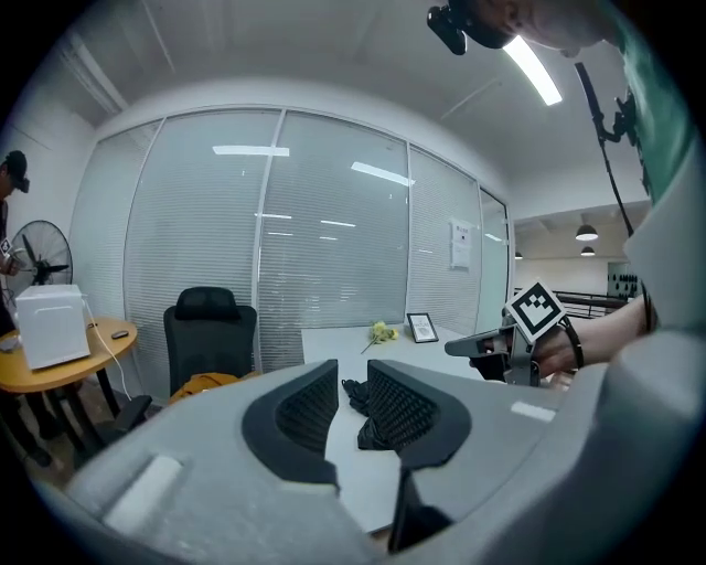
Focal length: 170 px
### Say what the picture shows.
A wide-angle view from a gripper shows an office with a white table, a chair, glass partitions and two people partly in view.

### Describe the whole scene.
A gripper reaches over a white table holding a yellow flower, a framed item and a dark bundle, while a person on the right holds a device with a square black-and-white marker. Behind the table are a dark office chair and glass panels with blinds. On the left, another person stands near a fan and a round wooden-topped table with a white box on it.

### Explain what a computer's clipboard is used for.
It temporarily holds copied or cut data so that it can be pasted elsewhere.

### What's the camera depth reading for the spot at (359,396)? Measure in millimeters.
398 mm

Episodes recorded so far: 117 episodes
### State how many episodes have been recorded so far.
117 episodes

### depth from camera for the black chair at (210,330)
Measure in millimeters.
713 mm

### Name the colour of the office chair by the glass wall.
Black

